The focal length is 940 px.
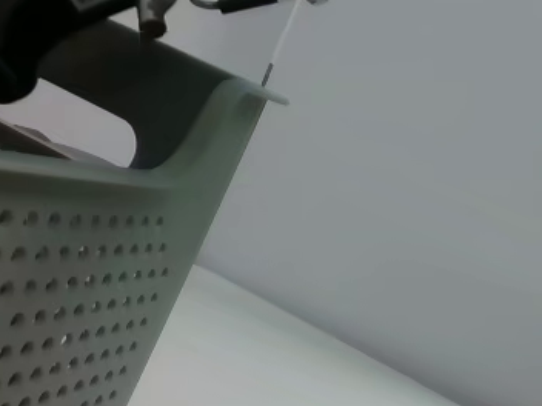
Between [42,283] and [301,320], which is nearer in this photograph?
[42,283]

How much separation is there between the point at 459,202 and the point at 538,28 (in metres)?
0.165

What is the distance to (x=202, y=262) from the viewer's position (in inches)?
36.47

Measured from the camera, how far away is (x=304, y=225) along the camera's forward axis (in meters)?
0.891

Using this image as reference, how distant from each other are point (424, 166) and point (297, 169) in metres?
0.121

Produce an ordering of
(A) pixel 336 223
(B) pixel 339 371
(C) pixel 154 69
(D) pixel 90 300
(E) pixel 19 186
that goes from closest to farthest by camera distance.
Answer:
(E) pixel 19 186 < (D) pixel 90 300 < (C) pixel 154 69 < (B) pixel 339 371 < (A) pixel 336 223

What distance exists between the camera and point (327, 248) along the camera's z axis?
884 mm

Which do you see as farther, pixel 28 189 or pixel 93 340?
pixel 93 340

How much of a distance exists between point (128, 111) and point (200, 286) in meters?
0.447

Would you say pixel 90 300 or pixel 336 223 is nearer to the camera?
pixel 90 300

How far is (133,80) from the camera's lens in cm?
41.0

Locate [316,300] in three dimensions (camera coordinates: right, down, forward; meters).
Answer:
(0.043, 0.093, 0.888)

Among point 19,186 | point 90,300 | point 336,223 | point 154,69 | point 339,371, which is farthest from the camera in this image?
point 336,223

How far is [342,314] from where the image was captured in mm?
880

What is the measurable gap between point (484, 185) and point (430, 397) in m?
0.197

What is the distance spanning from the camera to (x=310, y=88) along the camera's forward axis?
2.909 ft

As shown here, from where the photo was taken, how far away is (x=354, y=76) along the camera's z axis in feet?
2.864

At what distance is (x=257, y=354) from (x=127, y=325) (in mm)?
383

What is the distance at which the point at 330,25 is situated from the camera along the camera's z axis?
0.880 meters

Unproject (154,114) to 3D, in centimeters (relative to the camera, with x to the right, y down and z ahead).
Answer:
(-4.9, -3.7, 40.4)

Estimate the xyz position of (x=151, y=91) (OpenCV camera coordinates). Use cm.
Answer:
(-5.0, -4.7, 40.6)

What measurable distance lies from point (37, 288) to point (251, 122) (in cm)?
11.2

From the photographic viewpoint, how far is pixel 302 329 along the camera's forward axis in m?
0.836
